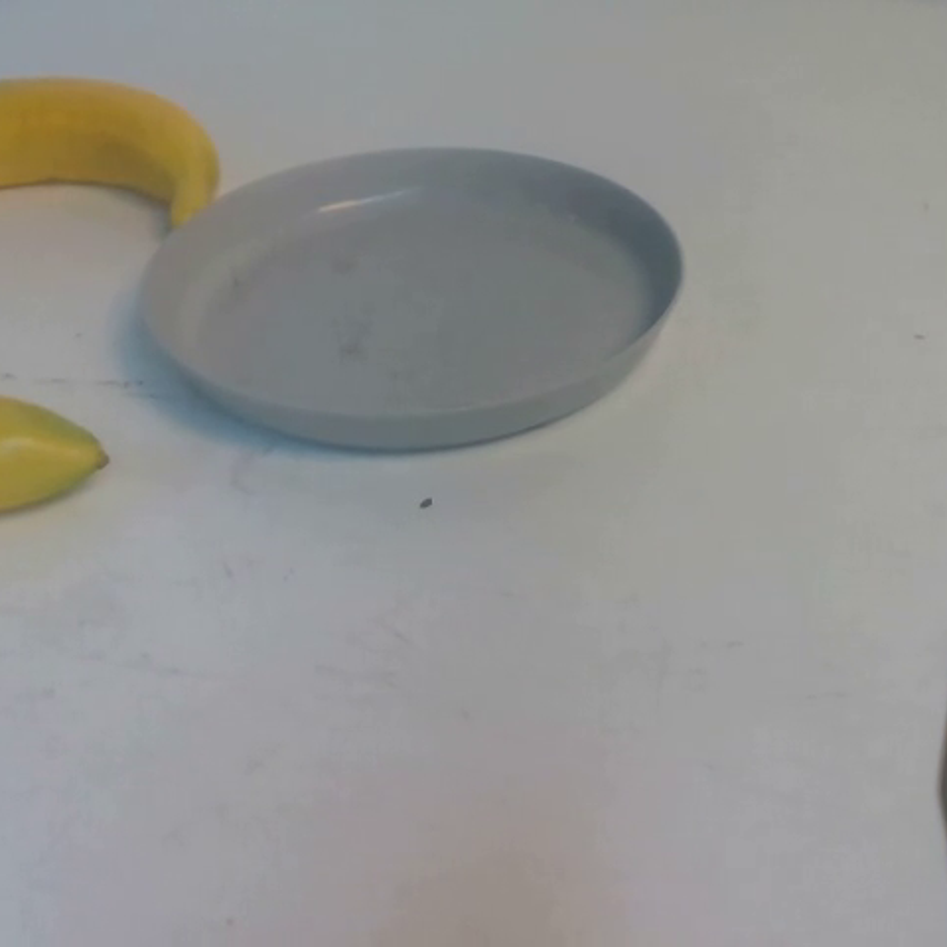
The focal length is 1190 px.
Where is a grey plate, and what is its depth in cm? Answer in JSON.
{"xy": [397, 300], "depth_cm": 45.9}
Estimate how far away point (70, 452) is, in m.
0.36
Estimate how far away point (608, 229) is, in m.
0.50
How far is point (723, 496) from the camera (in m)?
0.38
